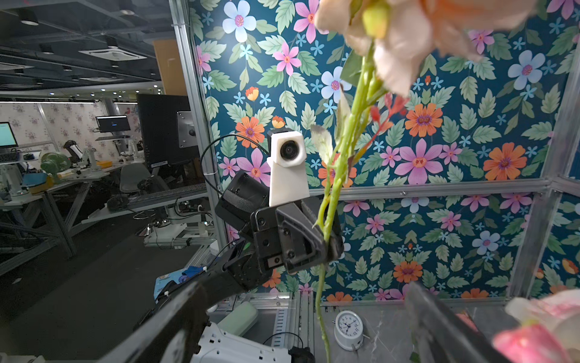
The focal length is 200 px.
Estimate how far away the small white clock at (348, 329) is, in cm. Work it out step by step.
Physical span ≈ 8.3 cm
Opposite edges: (334, 331), (362, 329)
Span in the image = √((362 − 334)² + (331 − 329)²) = 28 px
Distance from the camera = focal length × physical span ÷ span in the image = 200 × 8.3 ÷ 28 = 59.3 cm
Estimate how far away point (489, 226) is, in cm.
67.4
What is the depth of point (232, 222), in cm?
31.8
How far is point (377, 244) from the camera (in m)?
0.712
